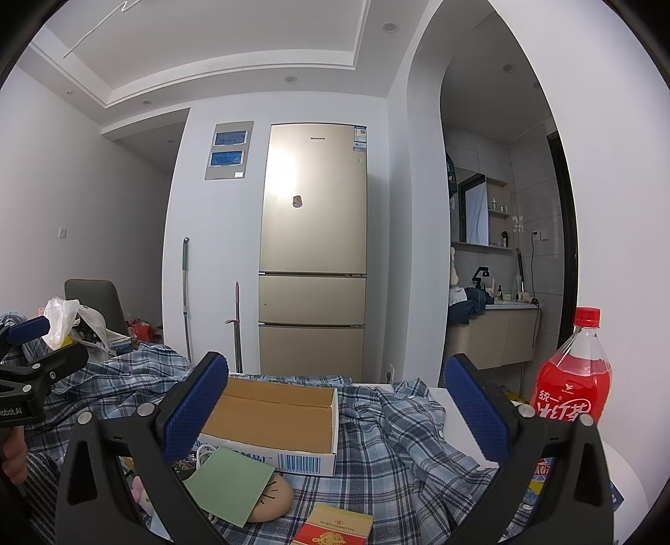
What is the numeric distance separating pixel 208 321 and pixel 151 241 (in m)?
2.216

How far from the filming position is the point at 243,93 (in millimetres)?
1658

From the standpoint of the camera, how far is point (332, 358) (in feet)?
4.045

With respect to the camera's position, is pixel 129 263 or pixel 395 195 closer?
pixel 395 195

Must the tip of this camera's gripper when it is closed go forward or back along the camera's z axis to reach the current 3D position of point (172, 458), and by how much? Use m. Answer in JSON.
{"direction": "back", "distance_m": 0.077}

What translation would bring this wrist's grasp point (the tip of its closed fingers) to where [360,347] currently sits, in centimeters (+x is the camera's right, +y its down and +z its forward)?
(13.0, 29.8, 111.0)

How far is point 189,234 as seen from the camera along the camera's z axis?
166.7cm

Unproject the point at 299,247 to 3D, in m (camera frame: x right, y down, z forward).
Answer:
(-0.165, -0.155, 1.215)

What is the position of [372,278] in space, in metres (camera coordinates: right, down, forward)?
(0.263, -0.013, 1.761)

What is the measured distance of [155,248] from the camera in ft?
9.836

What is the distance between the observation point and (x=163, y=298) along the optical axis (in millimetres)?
1660

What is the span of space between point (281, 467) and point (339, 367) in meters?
1.025

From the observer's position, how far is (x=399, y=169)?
1.522 m

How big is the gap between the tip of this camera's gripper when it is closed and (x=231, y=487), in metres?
0.196

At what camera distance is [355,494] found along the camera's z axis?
0.207 m

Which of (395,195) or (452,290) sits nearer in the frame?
(452,290)

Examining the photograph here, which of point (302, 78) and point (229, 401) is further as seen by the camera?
point (302, 78)

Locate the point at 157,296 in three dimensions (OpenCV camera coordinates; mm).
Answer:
(-2552, 233, 3075)

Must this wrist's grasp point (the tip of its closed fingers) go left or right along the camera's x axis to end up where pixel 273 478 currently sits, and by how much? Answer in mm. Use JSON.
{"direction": "left", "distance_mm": 66}

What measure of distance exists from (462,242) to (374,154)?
93.3 cm

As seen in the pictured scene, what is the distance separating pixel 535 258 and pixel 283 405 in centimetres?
211.0

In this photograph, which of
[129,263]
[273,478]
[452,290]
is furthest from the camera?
[129,263]

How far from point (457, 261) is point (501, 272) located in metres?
0.461

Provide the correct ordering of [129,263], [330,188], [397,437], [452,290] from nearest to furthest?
[397,437]
[330,188]
[452,290]
[129,263]

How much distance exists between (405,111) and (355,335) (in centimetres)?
138.7

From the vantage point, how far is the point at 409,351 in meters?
1.341

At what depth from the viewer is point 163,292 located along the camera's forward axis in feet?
5.445
